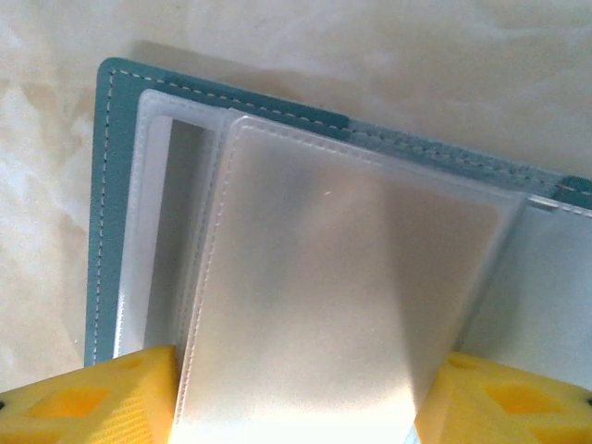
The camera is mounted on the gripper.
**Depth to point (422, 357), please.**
77 millimeters

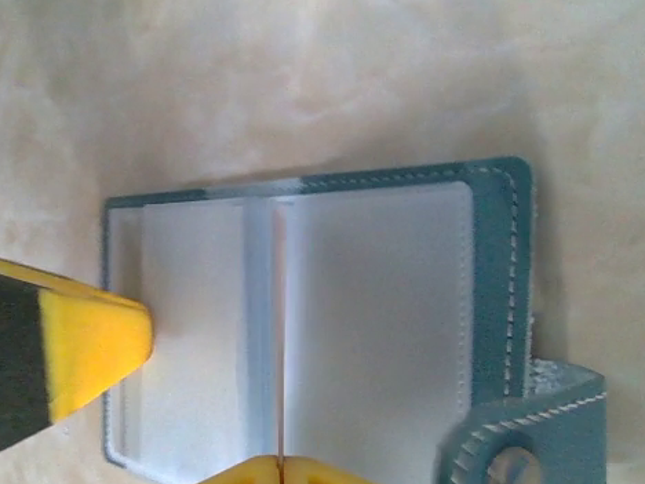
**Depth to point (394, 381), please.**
125 millimeters

